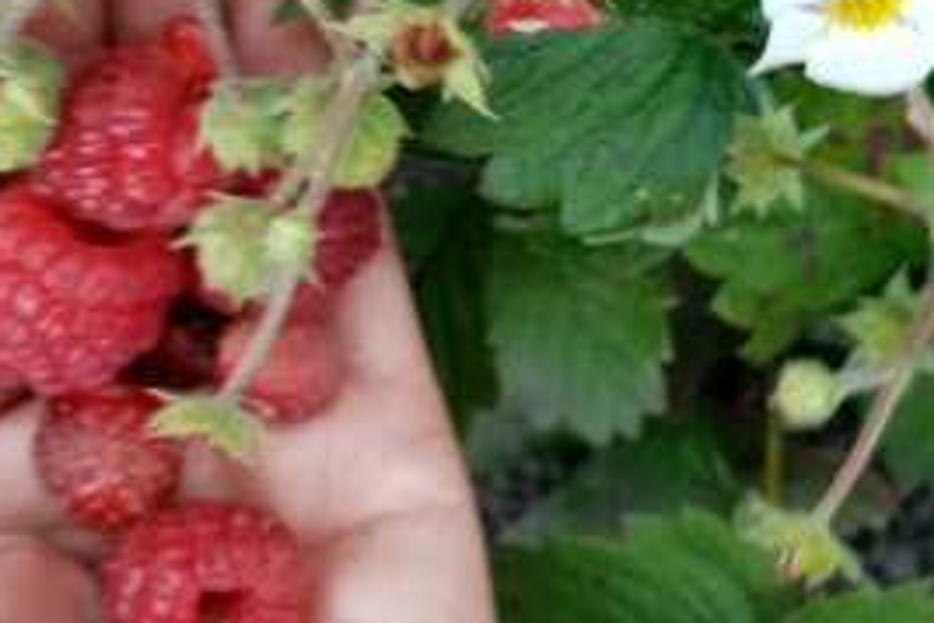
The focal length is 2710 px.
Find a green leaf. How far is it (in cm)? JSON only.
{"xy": [599, 124], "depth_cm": 27.2}
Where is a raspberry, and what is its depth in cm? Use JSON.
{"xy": [61, 295], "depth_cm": 27.2}
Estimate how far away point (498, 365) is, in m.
0.330
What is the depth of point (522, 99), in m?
0.269
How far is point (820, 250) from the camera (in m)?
0.300
